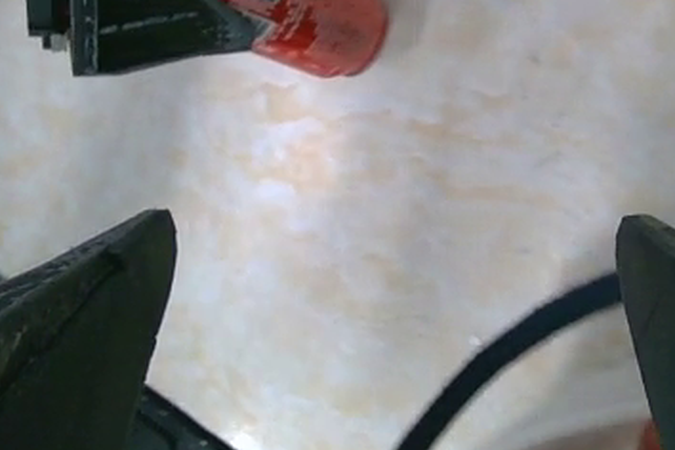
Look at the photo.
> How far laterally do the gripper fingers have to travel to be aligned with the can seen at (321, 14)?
4.7 cm to the left.
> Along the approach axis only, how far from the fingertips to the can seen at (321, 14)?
22.5 cm forward.
